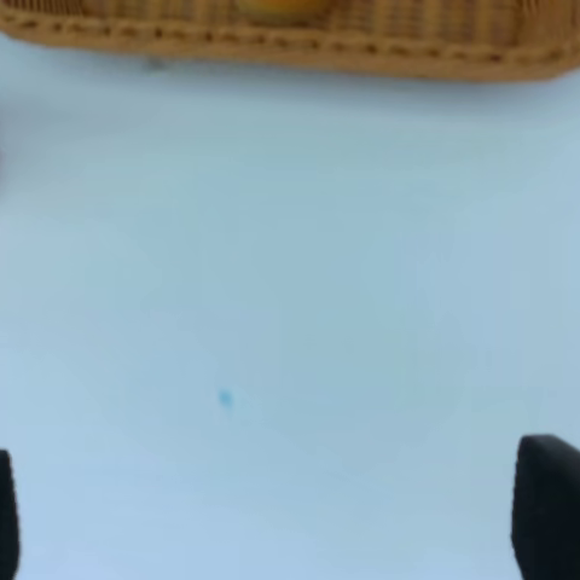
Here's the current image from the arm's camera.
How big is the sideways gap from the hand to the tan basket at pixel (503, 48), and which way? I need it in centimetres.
right by 11.9
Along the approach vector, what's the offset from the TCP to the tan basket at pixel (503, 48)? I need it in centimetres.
25.6
